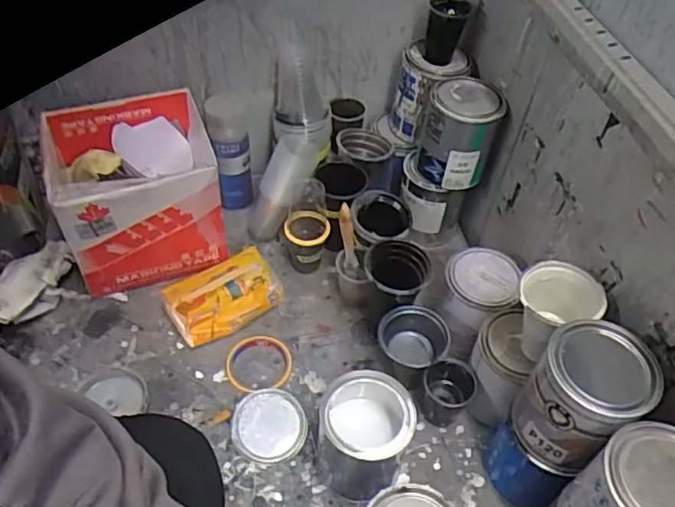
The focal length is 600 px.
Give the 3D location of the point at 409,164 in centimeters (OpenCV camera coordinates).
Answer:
(11.8, -14.6, 97.6)

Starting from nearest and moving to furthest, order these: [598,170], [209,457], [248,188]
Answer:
[209,457]
[598,170]
[248,188]

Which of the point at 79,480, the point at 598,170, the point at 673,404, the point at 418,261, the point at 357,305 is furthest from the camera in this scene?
the point at 357,305

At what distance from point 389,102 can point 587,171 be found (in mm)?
425

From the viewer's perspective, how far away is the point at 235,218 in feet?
3.531

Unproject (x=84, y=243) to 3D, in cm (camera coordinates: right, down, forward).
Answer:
(-35.6, -1.5, 84.1)

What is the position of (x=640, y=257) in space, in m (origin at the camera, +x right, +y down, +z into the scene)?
(0.317, 0.004, 0.623)

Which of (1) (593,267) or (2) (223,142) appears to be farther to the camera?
(2) (223,142)

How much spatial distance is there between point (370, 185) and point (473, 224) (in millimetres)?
197

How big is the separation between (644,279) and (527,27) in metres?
0.383

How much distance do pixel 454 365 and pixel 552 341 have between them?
0.659ft

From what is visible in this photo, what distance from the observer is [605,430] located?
1.864 ft

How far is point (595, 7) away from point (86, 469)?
65.6 cm

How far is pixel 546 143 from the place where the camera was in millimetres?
785

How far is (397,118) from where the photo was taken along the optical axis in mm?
1005

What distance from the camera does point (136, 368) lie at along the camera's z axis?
0.857m

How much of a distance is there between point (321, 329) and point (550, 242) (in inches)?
14.21

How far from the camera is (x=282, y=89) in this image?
3.193 ft

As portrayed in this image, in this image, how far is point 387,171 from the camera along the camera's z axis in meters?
0.984

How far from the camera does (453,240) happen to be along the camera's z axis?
3.406 ft

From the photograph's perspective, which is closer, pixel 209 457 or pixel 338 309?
pixel 209 457

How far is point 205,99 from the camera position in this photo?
1.006 meters

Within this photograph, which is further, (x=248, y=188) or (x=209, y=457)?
(x=248, y=188)
